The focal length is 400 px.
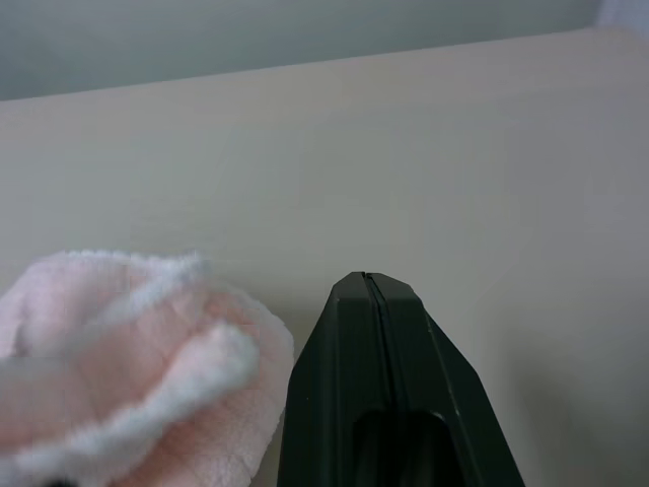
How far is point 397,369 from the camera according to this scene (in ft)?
0.204

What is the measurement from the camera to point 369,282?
0.281 feet

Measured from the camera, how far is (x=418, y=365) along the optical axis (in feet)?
0.207

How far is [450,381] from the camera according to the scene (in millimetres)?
62

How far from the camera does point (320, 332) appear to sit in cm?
7.2

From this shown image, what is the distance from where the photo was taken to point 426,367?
0.207 feet

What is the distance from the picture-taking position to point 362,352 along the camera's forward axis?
0.064 m

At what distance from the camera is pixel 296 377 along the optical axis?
0.221ft
